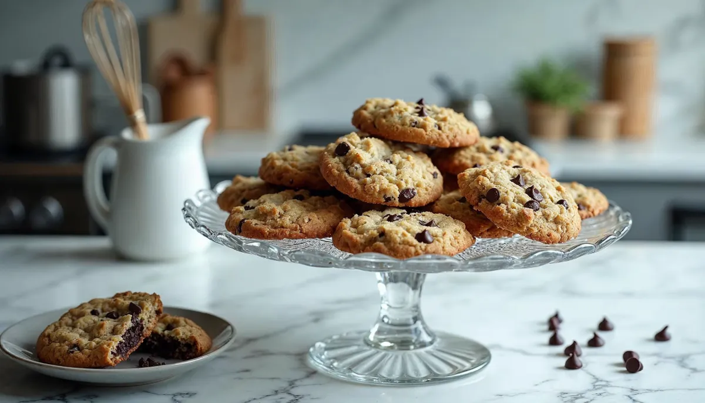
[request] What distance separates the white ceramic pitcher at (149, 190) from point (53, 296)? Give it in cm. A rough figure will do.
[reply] 14 centimetres
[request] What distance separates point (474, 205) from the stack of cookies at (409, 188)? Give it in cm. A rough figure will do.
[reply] 5 centimetres
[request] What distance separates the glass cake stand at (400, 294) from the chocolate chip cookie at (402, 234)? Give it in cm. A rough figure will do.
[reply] 9 centimetres
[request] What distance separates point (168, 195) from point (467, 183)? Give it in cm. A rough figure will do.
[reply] 33 centimetres
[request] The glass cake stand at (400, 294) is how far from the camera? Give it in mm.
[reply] 903 millimetres
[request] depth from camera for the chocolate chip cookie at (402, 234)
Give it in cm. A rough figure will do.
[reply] 82 centimetres
